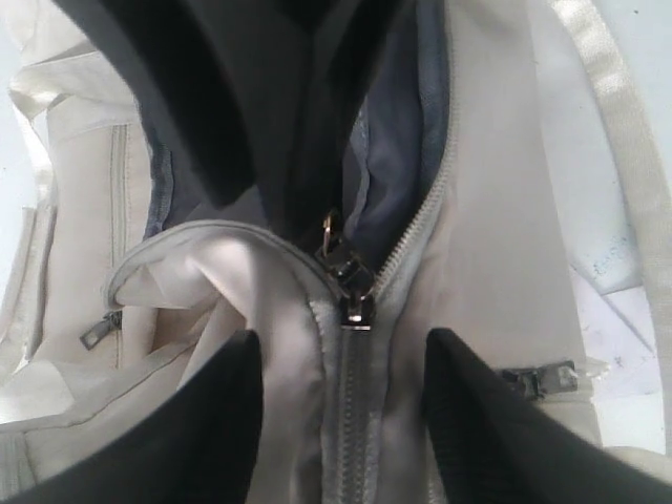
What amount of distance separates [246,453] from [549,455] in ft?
0.185

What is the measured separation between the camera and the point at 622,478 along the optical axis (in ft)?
0.210

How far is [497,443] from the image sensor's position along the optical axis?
0.241 ft

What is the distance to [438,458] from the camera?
10.2 cm

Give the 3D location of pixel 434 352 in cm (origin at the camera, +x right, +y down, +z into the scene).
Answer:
(2.0, 2.5, 10.5)

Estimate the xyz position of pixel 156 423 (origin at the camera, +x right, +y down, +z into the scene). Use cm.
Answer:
(-2.7, 3.0, 8.0)

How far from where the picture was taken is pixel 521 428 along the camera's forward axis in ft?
0.250

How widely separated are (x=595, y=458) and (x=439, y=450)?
3.6 cm

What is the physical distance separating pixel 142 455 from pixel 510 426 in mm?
52

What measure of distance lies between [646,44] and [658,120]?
1.67 inches

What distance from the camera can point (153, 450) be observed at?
7.2 cm

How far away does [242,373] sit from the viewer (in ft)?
0.316

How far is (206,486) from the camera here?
74 mm

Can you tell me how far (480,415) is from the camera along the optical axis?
82 mm

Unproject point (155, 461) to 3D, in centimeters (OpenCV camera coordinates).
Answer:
(-2.3, 3.1, 6.9)

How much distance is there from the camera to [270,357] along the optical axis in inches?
4.93

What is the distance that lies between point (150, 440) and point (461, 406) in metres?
0.050
